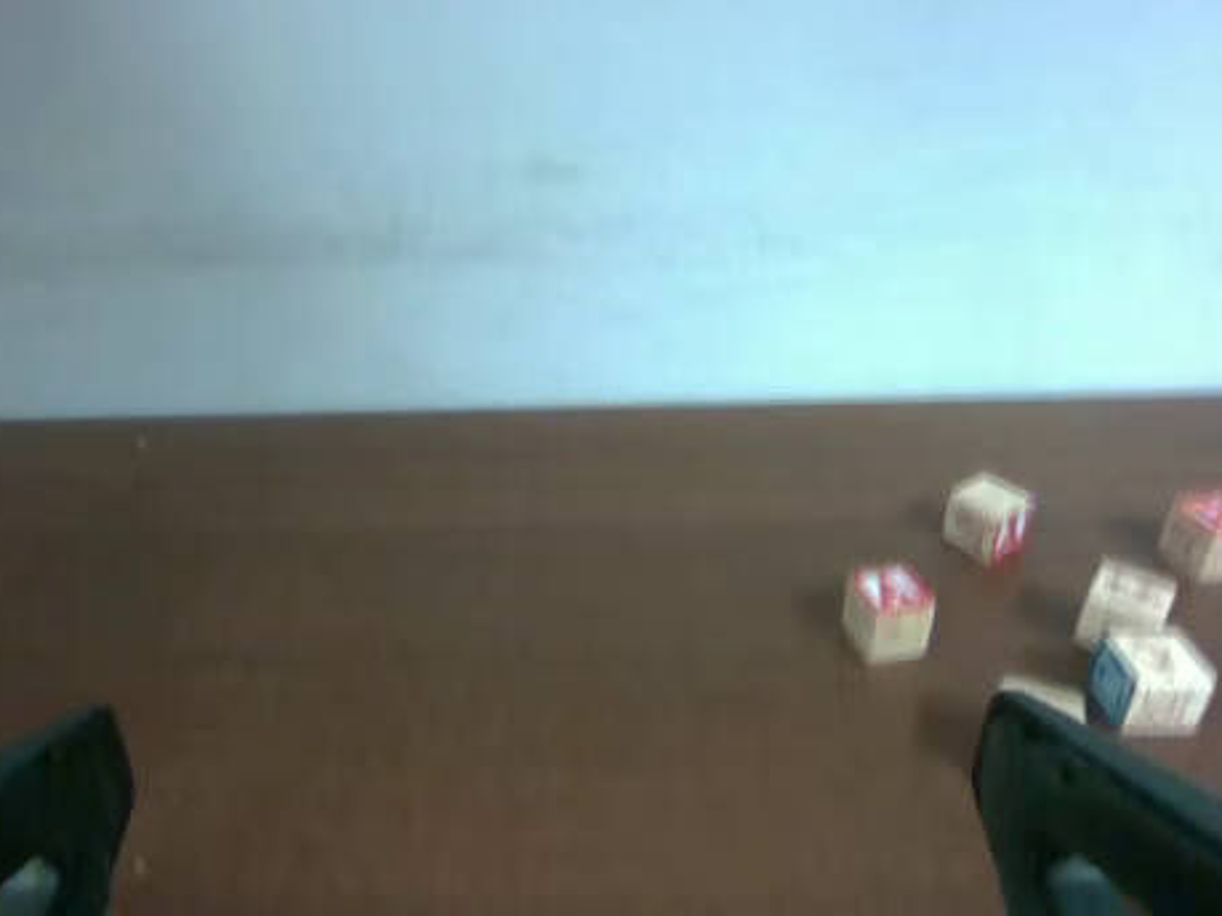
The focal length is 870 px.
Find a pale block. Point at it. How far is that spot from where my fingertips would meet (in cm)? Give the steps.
Where the fingertips would meet: at (549, 745), depth ≈ 9.5 cm
Pale block: at (1151, 677), depth ≈ 35.3 cm
Ahead = object depth - fingertip depth = 35.3 - 9.5 = 25.8 cm
Right of the fingertips ≈ 24.6 cm
Down from the fingertips ≈ 6.5 cm
Distance = sqrt(ahead^2 + right^2 + down^2) = sqrt(25.8^2 + 24.6^2 + 6.5^2) = 36.2 cm
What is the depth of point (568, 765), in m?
0.368
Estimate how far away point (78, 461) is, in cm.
61.3
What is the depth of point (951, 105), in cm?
53.3
